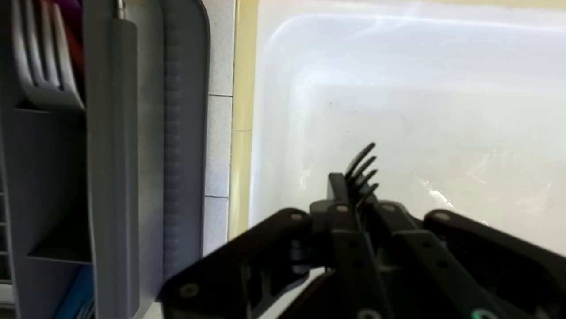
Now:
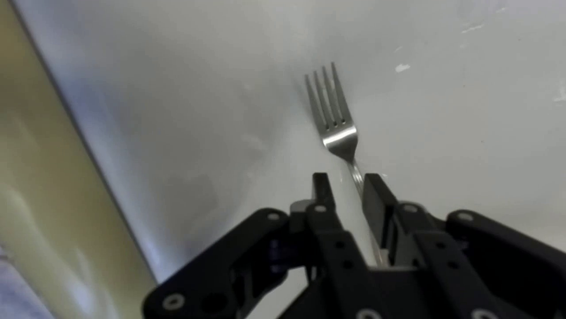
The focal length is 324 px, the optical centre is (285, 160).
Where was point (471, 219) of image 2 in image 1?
on the gripper
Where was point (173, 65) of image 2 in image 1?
hidden
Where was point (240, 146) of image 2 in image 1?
hidden
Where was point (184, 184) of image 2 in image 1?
hidden
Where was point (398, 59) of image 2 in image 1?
hidden
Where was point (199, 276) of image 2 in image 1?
on the gripper
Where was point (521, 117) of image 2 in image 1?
hidden
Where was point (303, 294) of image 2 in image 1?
on the gripper
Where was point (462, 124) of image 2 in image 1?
hidden
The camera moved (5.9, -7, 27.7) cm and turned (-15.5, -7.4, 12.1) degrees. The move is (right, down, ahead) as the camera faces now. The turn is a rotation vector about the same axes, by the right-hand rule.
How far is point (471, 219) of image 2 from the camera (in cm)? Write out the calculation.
In image 1: it moves with the camera, so can't triangulate
Depth ≈ 11.7 cm
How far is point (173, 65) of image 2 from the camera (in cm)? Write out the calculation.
In image 1: hidden, so can't triangulate
Depth ≈ 22.7 cm
